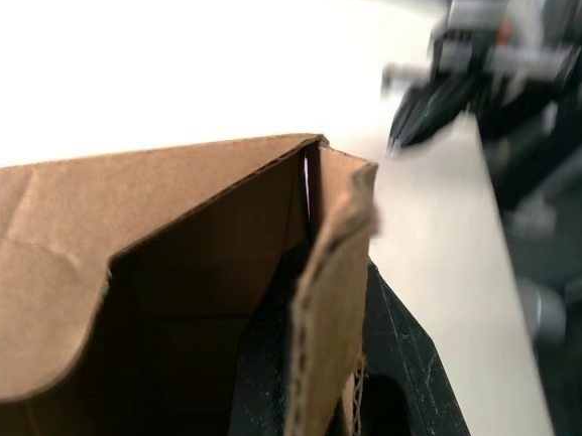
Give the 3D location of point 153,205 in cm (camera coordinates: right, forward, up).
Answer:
(-1.9, 5.5, 0.2)

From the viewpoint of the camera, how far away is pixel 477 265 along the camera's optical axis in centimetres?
32.8

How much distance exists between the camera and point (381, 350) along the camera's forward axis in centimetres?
6.4

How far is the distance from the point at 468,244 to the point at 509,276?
0.134 feet

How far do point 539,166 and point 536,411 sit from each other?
78.9 centimetres

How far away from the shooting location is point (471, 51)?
24.9 centimetres

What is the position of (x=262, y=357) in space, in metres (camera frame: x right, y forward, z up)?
(-0.004, 0.061, -0.022)

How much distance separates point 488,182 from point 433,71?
0.624 ft

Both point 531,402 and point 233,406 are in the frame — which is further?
point 531,402

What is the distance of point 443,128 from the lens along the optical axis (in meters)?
0.25

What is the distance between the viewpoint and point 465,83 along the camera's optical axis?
9.84 inches

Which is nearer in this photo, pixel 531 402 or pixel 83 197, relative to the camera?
pixel 83 197

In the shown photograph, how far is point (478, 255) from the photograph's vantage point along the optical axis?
1.097 ft

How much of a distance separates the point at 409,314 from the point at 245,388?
3.1 centimetres

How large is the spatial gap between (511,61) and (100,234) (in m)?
0.28

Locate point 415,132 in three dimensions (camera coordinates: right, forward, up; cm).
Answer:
(7.7, 24.7, 5.3)

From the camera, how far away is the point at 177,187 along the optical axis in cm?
5.7

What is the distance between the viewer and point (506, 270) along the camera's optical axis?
1.085 ft

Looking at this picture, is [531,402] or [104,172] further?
[531,402]

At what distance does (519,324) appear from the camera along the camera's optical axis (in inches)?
11.87

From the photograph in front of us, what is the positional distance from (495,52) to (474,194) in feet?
0.53
